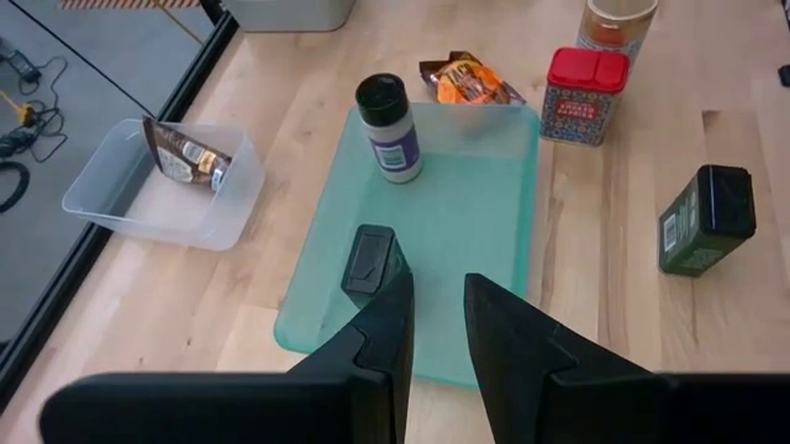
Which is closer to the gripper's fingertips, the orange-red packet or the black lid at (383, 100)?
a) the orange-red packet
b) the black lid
b

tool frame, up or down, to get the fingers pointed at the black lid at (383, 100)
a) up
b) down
a

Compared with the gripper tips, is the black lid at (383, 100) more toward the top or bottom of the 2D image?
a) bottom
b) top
b

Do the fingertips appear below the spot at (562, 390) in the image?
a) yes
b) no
b

